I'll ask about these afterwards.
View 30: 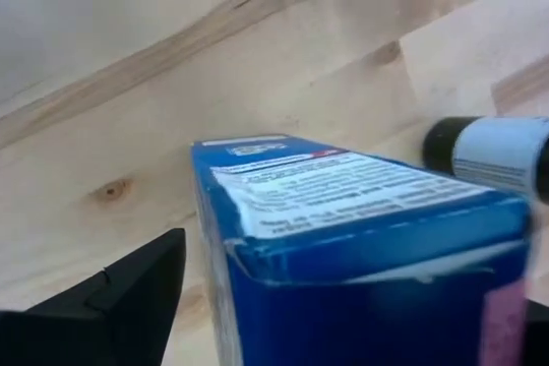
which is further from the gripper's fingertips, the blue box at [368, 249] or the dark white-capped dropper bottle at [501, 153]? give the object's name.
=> dark white-capped dropper bottle
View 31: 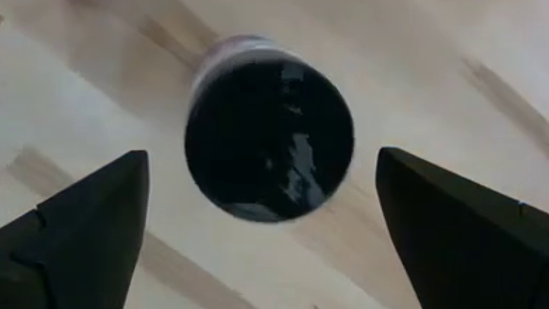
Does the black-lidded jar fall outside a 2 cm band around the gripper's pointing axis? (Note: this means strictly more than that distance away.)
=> No
